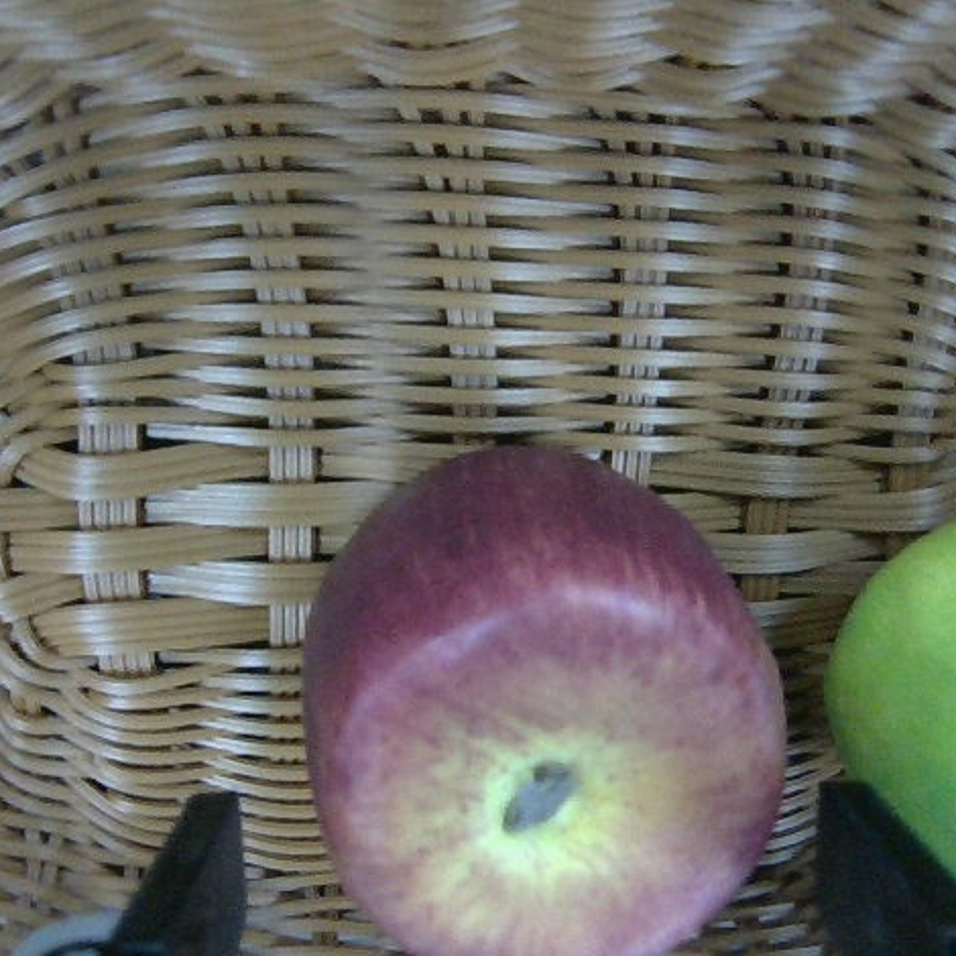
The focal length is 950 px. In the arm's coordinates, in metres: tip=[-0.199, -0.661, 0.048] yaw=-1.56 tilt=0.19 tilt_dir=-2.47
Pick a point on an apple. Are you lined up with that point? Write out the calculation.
Apple: at (546, 700)
Going straight down, the gripper lands at: (523, 811)
Gap right in the image: about -0.002 m
Gap up in the image: about 0.035 m
Image right, in the arm's axes = (cos(yaw), sin(yaw)) = (cos(-1.56), sin(-1.56)) = (0.011, -1.000)
Image up, in the arm's axes = (-sin(yaw), cos(yaw)) = (1.000, 0.011)
Move = gap right * image right + gap up * image up = -0.002 * (0.011, -1.000) + 0.035 * (1.000, 0.011) = (0.035, 0.002) m
Target = tip + move = (-0.199, -0.661) + (0.035, 0.002) = (-0.164, -0.659) m
Distance to move = sqrt(0.035^2 + 0.002^2) = 0.035 m
Lined up (within 0.02 m)? 0.035 >= 0.02, so no
